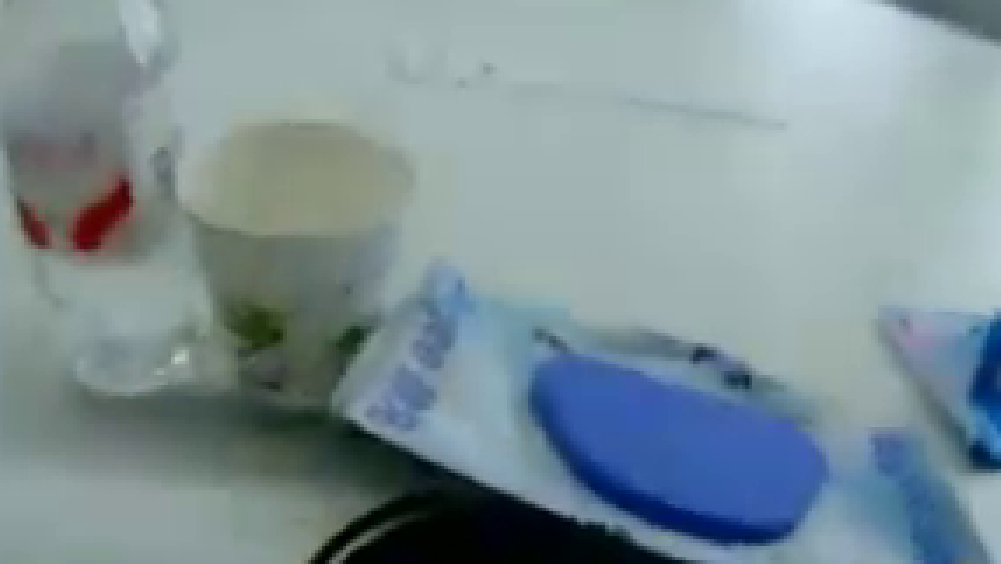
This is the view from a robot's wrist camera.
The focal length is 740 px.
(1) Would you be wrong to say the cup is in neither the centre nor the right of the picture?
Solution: No.
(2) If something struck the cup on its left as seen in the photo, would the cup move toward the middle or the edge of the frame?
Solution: The middle.
